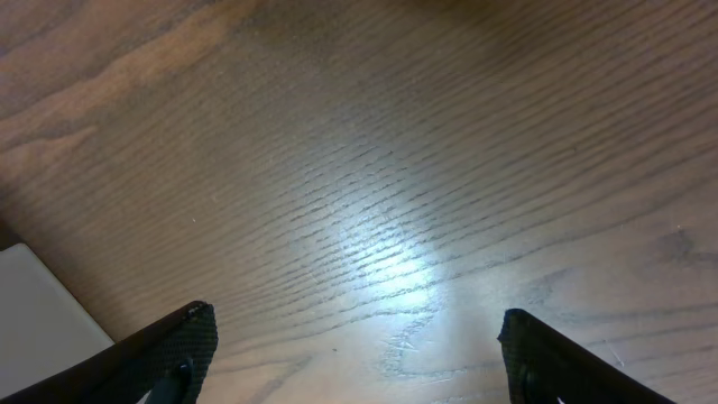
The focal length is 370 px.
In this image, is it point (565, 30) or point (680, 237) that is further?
point (680, 237)

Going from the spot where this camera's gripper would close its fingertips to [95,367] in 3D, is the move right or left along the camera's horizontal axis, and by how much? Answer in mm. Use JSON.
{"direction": "left", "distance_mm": 45}

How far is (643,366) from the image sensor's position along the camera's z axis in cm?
21.2

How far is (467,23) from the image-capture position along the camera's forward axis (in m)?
0.154

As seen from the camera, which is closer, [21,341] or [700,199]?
[700,199]

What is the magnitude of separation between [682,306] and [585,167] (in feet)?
0.333

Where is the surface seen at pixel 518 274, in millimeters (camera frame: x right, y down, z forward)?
(89, 40, 198)

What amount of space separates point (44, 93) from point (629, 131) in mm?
289

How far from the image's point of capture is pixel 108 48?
175 millimetres

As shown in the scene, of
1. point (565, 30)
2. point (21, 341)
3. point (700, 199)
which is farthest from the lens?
point (21, 341)

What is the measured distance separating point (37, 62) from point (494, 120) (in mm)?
227

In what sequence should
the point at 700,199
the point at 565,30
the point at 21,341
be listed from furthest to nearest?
the point at 21,341 > the point at 700,199 > the point at 565,30

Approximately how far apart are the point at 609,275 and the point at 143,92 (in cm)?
26.0

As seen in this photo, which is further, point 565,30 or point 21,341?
point 21,341

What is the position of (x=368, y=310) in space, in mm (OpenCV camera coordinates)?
(8, 66, 219)

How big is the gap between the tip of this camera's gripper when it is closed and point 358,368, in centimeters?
16.2

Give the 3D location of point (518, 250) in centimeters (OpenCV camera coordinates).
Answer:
(8.6, 2.7, 19.2)

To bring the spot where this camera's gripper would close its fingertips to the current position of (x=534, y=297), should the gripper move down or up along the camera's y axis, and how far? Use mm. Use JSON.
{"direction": "down", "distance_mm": 20}

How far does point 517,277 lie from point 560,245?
0.028 metres

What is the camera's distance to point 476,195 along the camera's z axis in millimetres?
183

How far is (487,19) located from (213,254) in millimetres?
187

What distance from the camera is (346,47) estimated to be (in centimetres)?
16.3

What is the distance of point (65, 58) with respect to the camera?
0.590 ft

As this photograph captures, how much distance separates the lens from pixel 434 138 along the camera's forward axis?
0.175 metres

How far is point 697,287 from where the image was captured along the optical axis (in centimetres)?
18.9

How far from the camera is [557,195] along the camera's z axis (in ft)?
0.586

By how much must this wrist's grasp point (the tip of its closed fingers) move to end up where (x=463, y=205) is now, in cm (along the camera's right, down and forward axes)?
(5.5, -3.2, 9.1)
